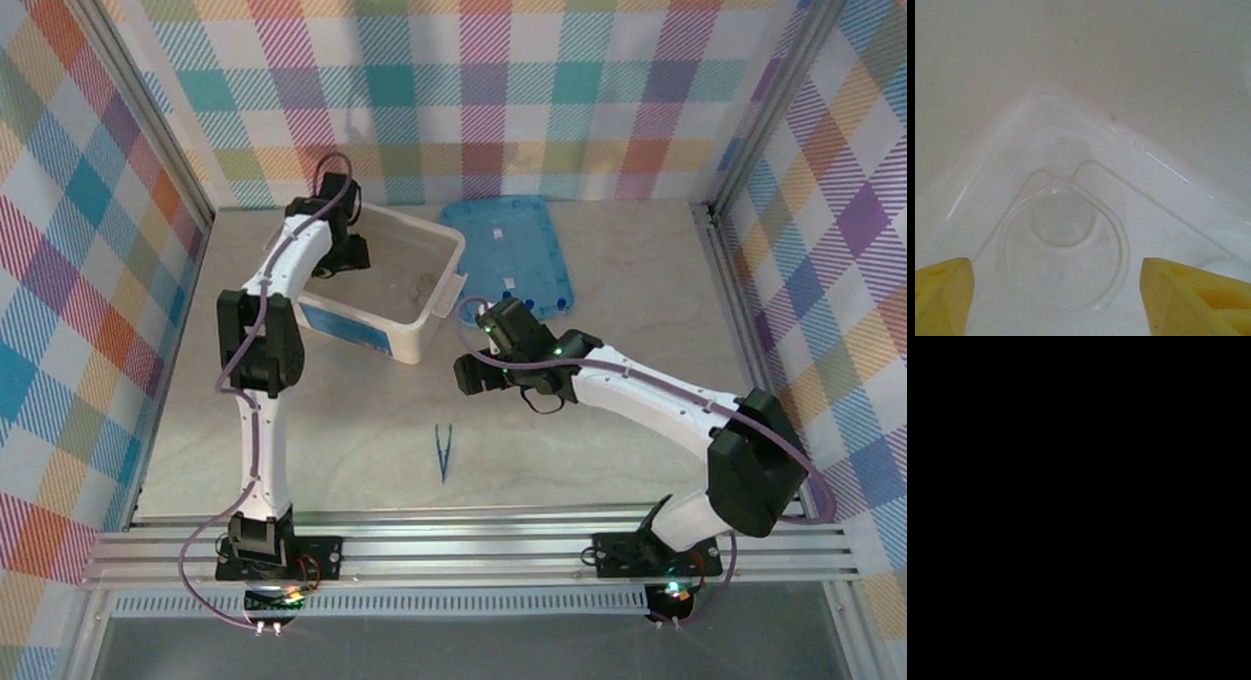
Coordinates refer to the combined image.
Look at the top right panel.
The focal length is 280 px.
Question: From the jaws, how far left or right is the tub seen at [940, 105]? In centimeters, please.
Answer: Left: 6.7 centimeters

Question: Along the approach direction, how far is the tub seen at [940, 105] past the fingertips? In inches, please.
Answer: Approx. 3.6 inches

